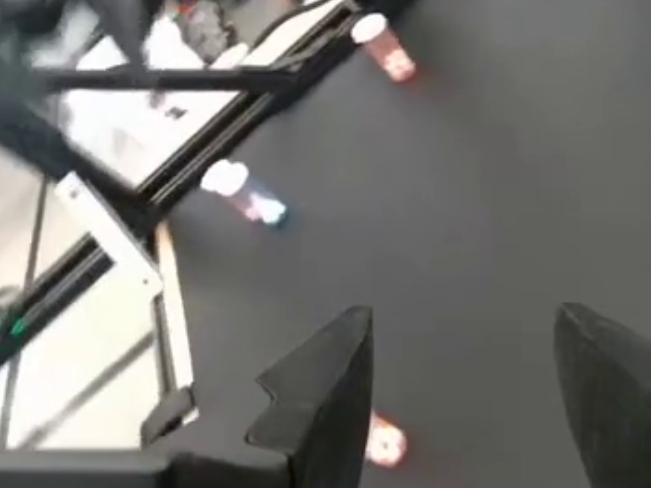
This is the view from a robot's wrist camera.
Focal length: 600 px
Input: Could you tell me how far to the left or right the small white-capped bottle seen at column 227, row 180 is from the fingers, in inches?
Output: 6.4 inches left.
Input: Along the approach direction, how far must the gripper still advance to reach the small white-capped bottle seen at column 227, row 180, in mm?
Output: 391 millimeters.
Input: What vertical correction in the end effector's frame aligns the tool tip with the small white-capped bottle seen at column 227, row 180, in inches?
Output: 3.5 inches down.
